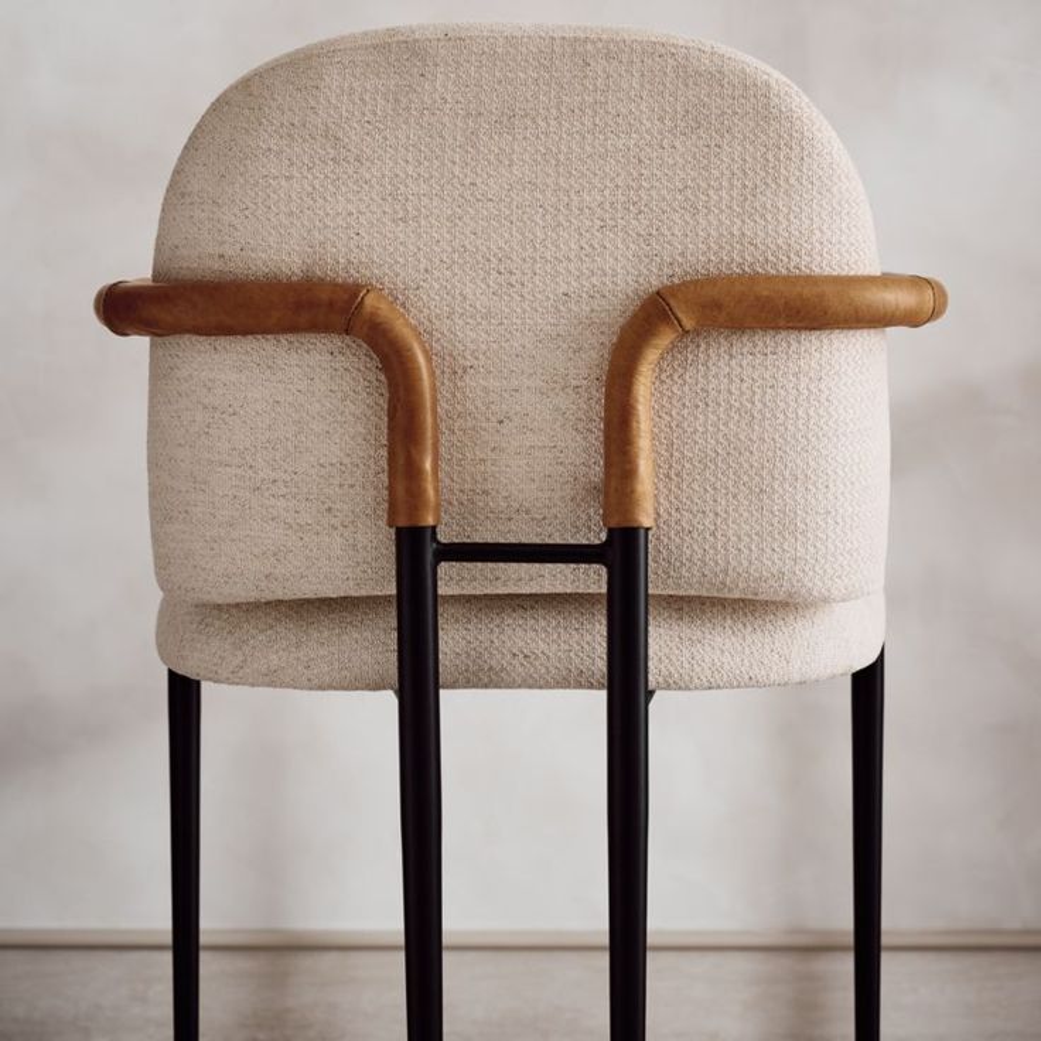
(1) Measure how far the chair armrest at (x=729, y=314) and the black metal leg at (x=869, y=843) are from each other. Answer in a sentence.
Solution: A straight line from the chair armrest at (x=729, y=314) to the black metal leg at (x=869, y=843) would be 2.0 feet long.
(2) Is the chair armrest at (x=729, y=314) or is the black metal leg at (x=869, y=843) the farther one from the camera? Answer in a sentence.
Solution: Seen from the camera, of the chair armrest at (x=729, y=314) and the black metal leg at (x=869, y=843) the further one is the black metal leg.
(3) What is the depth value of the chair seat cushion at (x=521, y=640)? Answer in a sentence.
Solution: The distance from the camera to the chair seat cushion at (x=521, y=640) comes out to 4.5 feet.
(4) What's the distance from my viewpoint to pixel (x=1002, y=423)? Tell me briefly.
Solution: Pixel (x=1002, y=423) appears at a camera distance of 6.7 feet.
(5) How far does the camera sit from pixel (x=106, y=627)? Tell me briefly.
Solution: The depth at pixel (x=106, y=627) is 6.9 feet.
